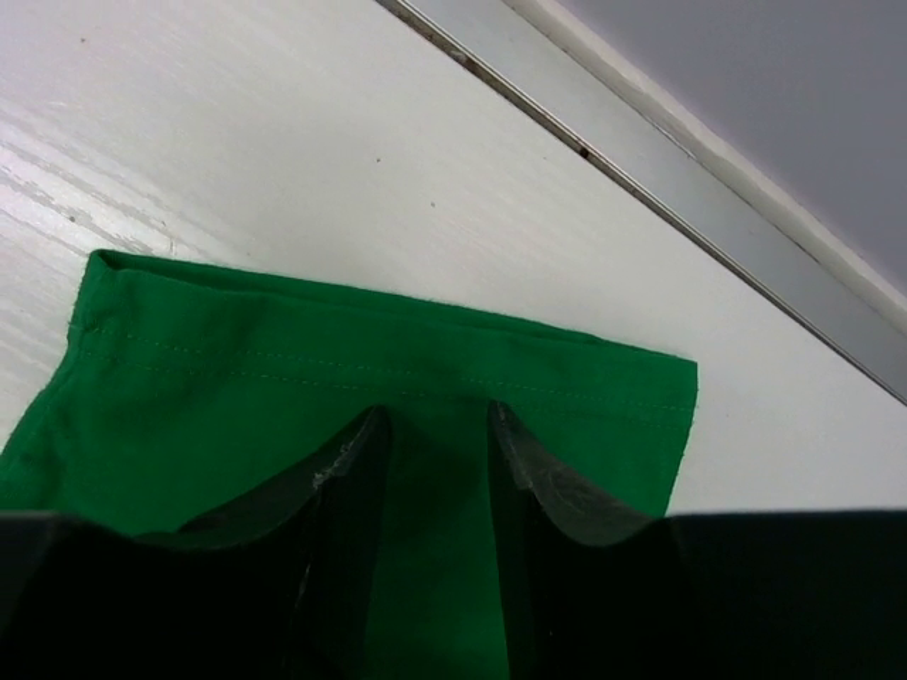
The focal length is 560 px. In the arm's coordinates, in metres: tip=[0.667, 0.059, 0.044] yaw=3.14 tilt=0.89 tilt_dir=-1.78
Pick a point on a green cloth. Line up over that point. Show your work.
Green cloth: pixel (203, 376)
Where the gripper would land: (433, 414)
Gap right in the image ≈ -0.058 m
Gap up in the image ≈ 0.012 m
Image right, in the arm's axes = (cos(yaw), sin(yaw)) = (cos(3.14), sin(3.14)) = (-1.000, 0.002)
Image up, in the arm's axes = (-sin(yaw), cos(yaw)) = (-0.002, -1.000)
Move = gap right × image right + gap up × image up = -0.058 × (-1.000, 0.002) + 0.012 × (-0.002, -1.000) = (0.058, -0.012) m
New position = tip + move = (0.667, 0.059) + (0.058, -0.012) = (0.725, 0.047) m
Distance to move = √(0.058² + (-0.012)²) = 0.059 m
Already lined up (within 0.02 m)? 0.059 ≥ 0.02, so no
